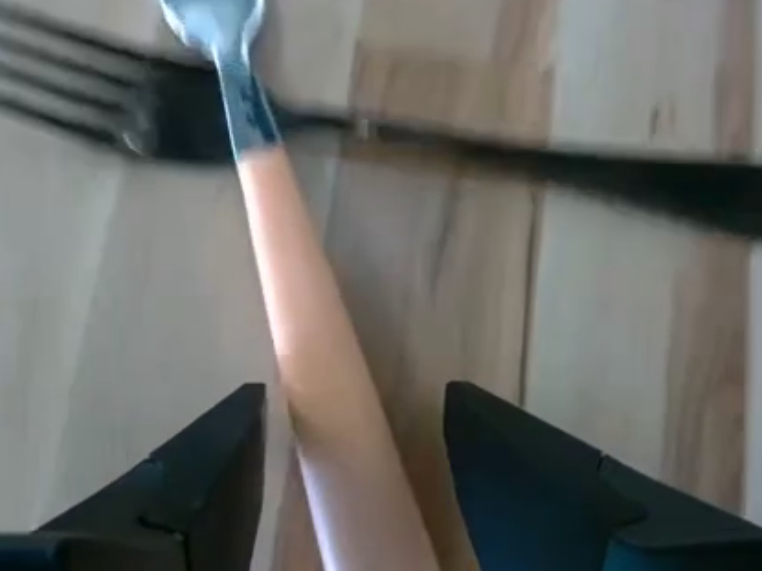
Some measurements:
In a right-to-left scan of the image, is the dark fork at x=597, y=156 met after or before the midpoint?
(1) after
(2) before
2
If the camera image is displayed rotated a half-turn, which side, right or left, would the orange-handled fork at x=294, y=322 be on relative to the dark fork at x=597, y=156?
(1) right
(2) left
1
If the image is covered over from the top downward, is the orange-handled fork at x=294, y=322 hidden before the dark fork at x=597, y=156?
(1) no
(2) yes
1
